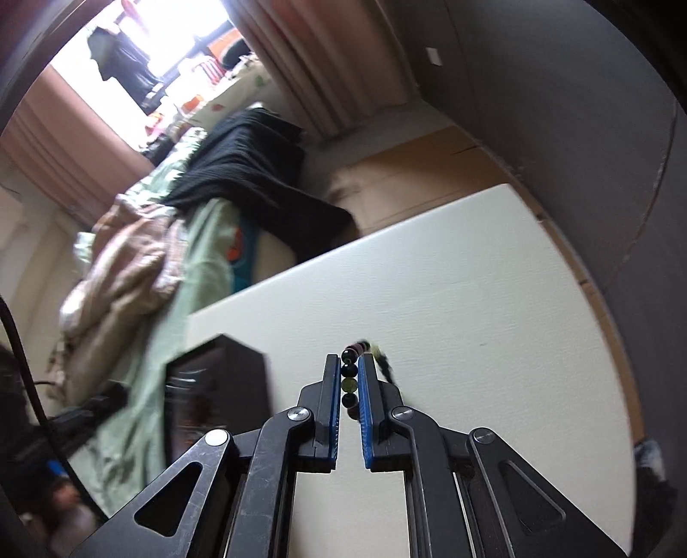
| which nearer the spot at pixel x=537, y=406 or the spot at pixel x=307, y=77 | the spot at pixel x=537, y=406 |
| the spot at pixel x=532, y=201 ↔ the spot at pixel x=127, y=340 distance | 45 inches |
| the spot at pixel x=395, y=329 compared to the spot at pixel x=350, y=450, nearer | the spot at pixel x=350, y=450 |
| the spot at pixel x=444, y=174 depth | 33 inches |
